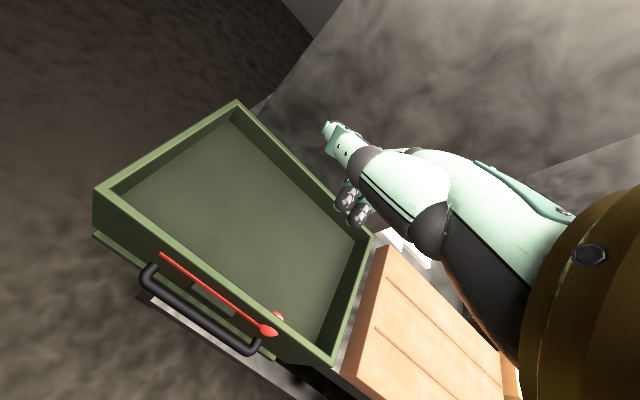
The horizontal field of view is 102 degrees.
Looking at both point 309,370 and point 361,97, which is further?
point 309,370

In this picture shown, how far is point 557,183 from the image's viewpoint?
1.096 metres

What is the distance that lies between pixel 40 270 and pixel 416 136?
3.392 ft

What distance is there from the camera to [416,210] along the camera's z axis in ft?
0.249

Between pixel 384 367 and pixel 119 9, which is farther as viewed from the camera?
pixel 119 9

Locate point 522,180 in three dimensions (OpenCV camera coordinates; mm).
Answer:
(894, -86, 1143)

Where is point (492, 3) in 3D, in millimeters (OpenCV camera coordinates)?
(148, -168, 222)

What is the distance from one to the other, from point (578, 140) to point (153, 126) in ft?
4.233

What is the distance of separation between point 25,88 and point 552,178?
2.000 meters

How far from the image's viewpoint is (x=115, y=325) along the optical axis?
0.782 metres

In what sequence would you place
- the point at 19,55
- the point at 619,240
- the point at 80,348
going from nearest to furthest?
the point at 619,240 → the point at 80,348 → the point at 19,55

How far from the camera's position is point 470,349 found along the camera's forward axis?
0.589m

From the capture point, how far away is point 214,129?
30.9 cm

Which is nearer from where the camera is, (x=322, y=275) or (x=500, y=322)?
(x=500, y=322)

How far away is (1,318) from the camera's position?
2.153 ft

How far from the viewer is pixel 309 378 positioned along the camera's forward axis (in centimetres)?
109.0

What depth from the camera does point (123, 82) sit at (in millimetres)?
1078

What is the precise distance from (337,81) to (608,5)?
23.1 centimetres

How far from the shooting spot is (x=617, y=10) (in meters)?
0.199

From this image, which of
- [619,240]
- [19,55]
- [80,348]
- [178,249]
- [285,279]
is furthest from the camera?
[19,55]

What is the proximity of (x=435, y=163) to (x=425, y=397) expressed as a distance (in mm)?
521

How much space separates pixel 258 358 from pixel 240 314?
1.971 ft

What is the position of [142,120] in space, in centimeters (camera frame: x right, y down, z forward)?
(-73.2, -32.8, 106.7)
